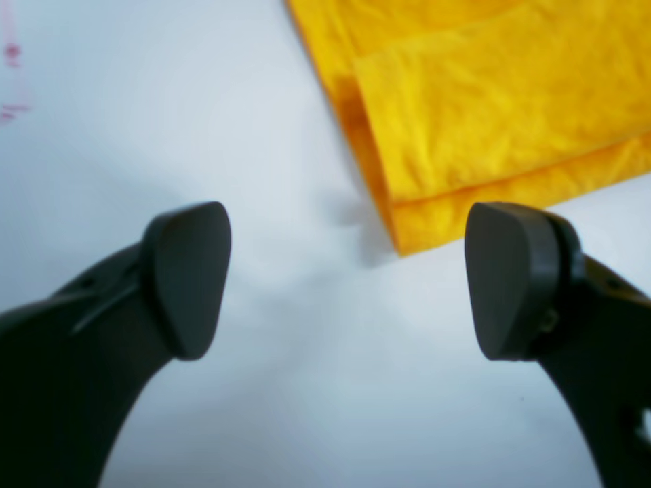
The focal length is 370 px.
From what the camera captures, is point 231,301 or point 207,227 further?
point 231,301

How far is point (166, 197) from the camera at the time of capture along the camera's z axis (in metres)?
0.202

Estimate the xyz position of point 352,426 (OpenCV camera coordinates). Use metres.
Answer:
(0.013, 0.088, 0.176)

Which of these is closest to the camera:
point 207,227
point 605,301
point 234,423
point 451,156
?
point 605,301

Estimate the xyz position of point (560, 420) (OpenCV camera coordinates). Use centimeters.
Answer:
(10.5, 7.9, 15.4)

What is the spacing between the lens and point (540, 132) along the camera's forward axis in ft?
0.484

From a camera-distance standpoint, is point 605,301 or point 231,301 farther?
point 231,301

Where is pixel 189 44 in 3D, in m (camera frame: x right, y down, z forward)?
(-0.070, -0.103, 0.198)

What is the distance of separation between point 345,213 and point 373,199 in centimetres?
1.5

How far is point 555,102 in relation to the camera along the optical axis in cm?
14.7

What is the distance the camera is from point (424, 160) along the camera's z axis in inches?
5.92

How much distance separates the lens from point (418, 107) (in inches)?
6.02

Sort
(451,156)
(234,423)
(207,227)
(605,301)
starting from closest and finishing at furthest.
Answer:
(605,301) → (207,227) → (451,156) → (234,423)

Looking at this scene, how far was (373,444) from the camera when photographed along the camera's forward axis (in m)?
0.174

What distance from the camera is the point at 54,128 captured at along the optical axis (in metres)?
0.222

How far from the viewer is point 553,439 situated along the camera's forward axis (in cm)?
15.3

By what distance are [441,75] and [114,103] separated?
17.3 cm

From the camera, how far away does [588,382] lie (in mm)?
65

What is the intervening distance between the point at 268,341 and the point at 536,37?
0.185 metres

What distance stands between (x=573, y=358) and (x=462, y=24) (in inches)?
6.05

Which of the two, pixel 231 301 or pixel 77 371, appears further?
pixel 231 301

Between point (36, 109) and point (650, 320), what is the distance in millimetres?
290

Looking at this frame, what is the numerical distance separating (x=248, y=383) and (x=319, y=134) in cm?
13.0
